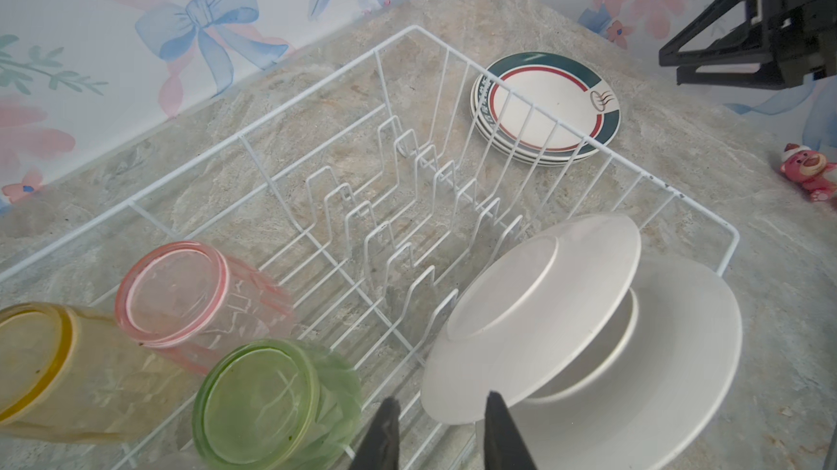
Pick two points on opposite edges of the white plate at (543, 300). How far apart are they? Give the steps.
Real size ≈ 16.1 cm
Opposite edges: (427, 411), (630, 220)
Size in the image = √((630 − 427)² + (411 − 220)²) = 279 px
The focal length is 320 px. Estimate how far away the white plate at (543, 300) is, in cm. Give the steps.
Distance = focal length × real size / size in the image = 320 × 16.1 / 279 = 18.5 cm
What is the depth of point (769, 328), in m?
0.317
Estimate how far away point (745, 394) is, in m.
0.289
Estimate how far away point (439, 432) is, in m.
0.266
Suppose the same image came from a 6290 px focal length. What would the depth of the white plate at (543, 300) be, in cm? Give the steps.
Distance = focal length × real size / size in the image = 6290 × 16.1 / 279 = 363.0 cm
